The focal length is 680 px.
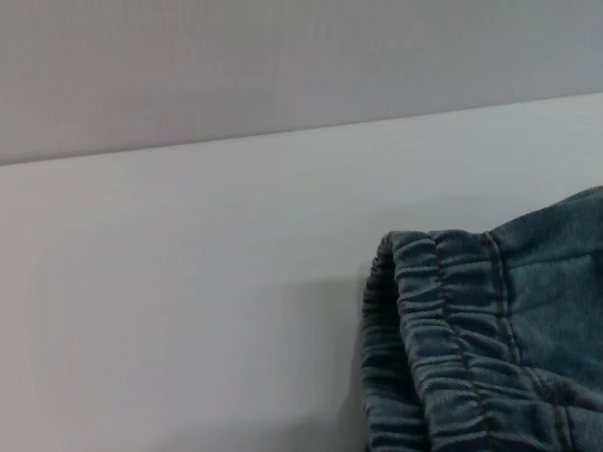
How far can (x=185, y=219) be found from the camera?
13.16 inches

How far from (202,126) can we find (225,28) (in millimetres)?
61

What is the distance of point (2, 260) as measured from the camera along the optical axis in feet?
1.018

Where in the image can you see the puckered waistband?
(442, 359)

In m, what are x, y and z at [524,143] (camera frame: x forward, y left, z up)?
(0.384, -0.124, 0.046)

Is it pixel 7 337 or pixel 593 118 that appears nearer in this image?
pixel 7 337

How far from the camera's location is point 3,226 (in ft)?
1.069

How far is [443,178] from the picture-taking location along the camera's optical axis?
1.191 ft

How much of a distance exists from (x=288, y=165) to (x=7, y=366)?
0.168 metres

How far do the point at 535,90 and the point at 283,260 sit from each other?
0.193 metres

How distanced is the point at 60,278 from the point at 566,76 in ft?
0.975

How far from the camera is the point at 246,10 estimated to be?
0.316 m

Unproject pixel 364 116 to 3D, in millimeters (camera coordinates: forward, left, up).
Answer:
(385, -35, 62)

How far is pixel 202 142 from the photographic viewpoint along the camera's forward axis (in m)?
0.373

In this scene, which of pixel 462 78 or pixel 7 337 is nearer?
pixel 7 337

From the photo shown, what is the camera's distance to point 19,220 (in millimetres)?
329

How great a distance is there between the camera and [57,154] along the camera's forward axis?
0.360 metres
